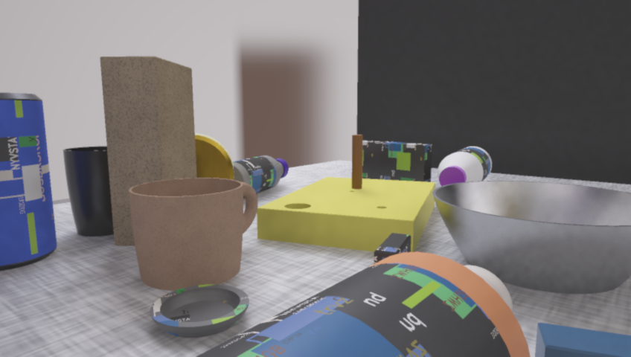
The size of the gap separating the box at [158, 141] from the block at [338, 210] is 2.8 in.
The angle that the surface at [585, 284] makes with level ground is 58 degrees.
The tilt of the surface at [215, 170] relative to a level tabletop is 90 degrees.
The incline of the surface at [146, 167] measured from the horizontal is 90 degrees.
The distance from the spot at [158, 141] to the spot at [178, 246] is 4.5 in.
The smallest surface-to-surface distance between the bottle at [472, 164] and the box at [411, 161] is 0.6 in.
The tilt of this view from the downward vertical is 81 degrees.
